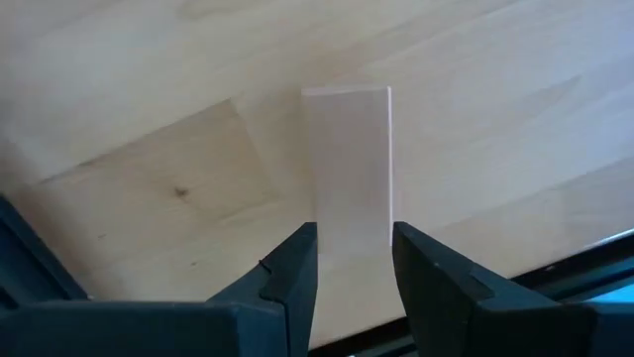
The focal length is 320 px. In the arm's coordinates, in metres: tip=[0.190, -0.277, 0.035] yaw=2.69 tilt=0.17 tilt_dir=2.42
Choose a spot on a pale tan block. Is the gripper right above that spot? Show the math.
Pale tan block: pixel (349, 163)
Spot straight below the gripper: (325, 186)
Offset right in the picture ~ 0.011 m
Offset up in the picture ~ 0.012 m
Picture right, in the arm's axes = (cos(yaw), sin(yaw)) = (cos(2.69), sin(2.69)) = (-0.900, 0.436)
Picture up, in the arm's axes = (-sin(yaw), cos(yaw)) = (-0.436, -0.900)
Move = offset right * picture right + offset up * picture up = 0.011 * (-0.900, 0.436) + 0.012 * (-0.436, -0.900) = (-0.015, -0.006) m
Target = tip + move = (0.190, -0.277) + (-0.015, -0.006) = (0.175, -0.283) m
Length of the move = sqrt((-0.015)**2 + (-0.006)**2) = 0.016 m
Lined up (within 0.02 m)? 0.016 < 0.02, so yes
